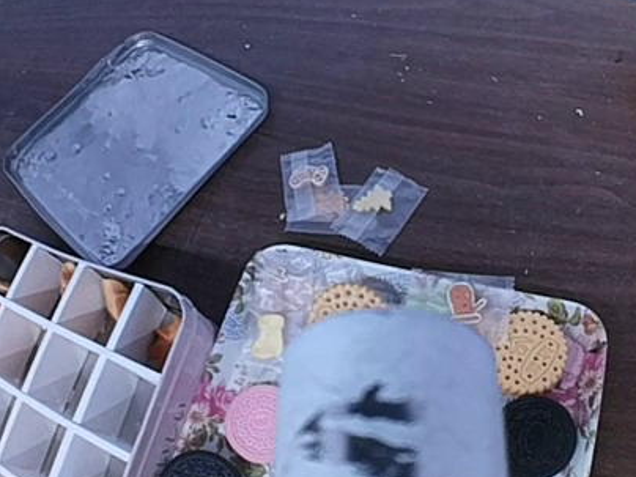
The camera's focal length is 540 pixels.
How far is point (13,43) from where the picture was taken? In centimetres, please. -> 53.6
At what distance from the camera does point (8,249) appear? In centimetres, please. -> 33.7
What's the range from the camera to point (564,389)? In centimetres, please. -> 25.6
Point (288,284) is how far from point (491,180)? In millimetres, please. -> 147
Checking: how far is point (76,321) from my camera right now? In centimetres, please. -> 30.2
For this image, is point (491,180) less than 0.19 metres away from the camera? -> no
